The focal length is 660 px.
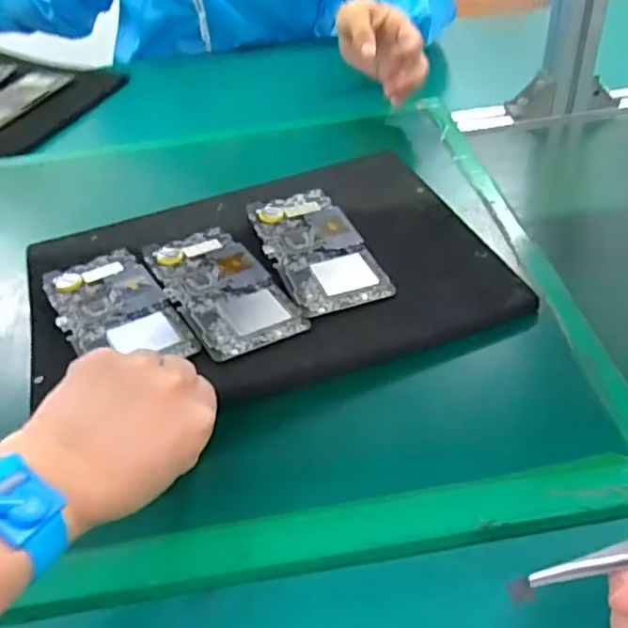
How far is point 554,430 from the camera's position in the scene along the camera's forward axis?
1.317ft

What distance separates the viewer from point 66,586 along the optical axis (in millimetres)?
341

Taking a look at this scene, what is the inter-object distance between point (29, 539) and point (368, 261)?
30.7cm

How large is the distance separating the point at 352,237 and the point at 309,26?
21.07 inches

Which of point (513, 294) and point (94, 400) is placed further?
point (513, 294)

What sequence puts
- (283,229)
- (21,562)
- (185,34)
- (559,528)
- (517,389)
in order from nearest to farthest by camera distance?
1. (21,562)
2. (559,528)
3. (517,389)
4. (283,229)
5. (185,34)

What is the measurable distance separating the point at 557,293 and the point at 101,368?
1.100 ft

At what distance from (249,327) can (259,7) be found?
0.597 metres

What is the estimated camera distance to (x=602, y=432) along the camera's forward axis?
1.296ft

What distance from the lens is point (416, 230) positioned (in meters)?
0.530

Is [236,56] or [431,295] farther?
[236,56]

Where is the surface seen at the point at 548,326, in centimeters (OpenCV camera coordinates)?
(16.3, 0.9, 45.9)

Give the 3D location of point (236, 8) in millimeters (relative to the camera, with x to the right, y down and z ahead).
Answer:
(-102, -403, 872)

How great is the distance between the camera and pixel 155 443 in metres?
0.320

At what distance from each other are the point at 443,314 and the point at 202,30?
622 millimetres

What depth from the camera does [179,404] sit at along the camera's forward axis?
0.327 m

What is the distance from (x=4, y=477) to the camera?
272 millimetres

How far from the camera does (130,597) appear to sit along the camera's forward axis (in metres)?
0.345

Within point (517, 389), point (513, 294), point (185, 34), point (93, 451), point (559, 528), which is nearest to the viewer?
point (93, 451)

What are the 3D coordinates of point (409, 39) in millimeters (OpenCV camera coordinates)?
(92, -264, 634)

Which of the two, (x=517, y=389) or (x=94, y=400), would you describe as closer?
(x=94, y=400)

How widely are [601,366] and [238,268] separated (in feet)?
0.870

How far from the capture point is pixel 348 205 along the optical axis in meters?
0.562
